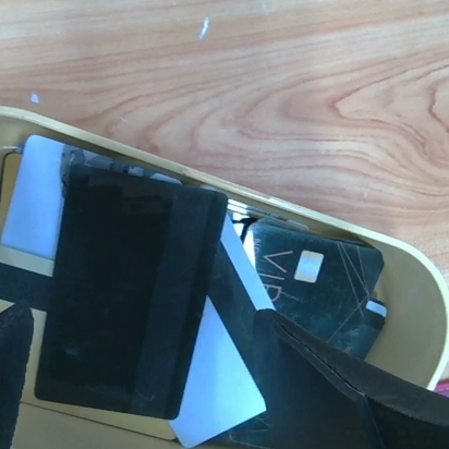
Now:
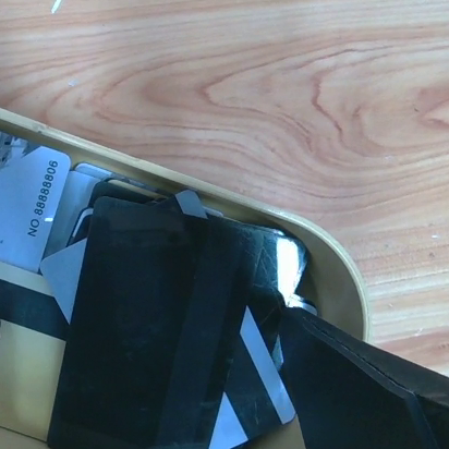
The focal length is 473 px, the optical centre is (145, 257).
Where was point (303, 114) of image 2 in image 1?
[420, 122]
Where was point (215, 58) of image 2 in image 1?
[345, 74]
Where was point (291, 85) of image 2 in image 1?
[410, 96]
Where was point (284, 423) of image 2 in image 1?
hidden
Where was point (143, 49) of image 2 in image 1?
[281, 69]
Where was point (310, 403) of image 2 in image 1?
on the gripper
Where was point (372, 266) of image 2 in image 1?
out of view
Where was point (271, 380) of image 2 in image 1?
moved
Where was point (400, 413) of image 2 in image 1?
on the gripper
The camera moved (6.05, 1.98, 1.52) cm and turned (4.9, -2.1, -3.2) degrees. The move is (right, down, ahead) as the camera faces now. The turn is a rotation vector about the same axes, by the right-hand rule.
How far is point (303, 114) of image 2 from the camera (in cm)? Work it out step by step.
In image 1: (420, 122)
Lens distortion: small
With the camera's turn undone = (420, 122) rotated by (-4.9, 2.1, 3.2) degrees = (444, 178)
Shift in x = 444 - 303 = 141 px
Pixels from centre = 444 - 145 = 299 px
Depth = (focal length · move right - pixels from centre · move ahead) / shift = (473 · 6.05 - 299 · 1.52) / 141 = (2861.65 - 454.48) / 141 = 2407.17 / 141 = 17.1 cm
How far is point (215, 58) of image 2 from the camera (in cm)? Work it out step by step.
In image 1: (345, 74)
Lens distortion: small
With the camera's turn undone = (345, 74) rotated by (-4.9, 2.1, 3.2) degrees = (369, 128)
Shift in x = 369 - 215 = 154 px
Pixels from centre = 369 - 145 = 224 px
Depth = (focal length · move right - pixels from centre · move ahead) / shift = (473 · 6.05 - 224 · 1.52) / 154 = (2861.65 - 340.48) / 154 = 2521.17 / 154 = 16.4 cm
